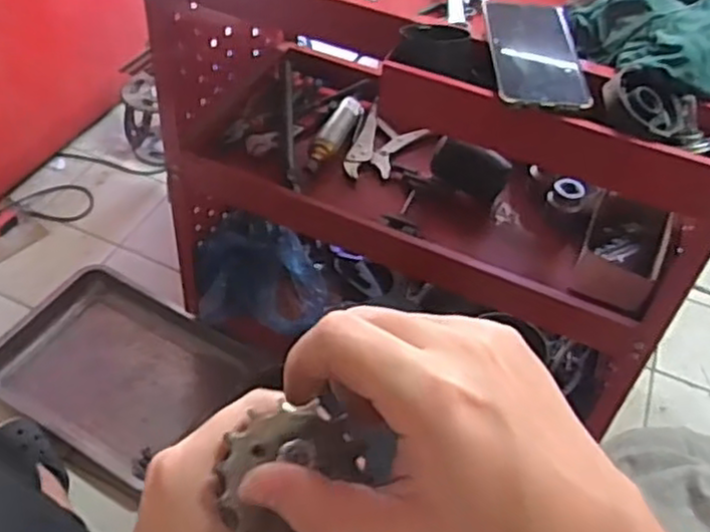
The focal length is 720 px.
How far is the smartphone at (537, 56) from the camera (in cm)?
65.9
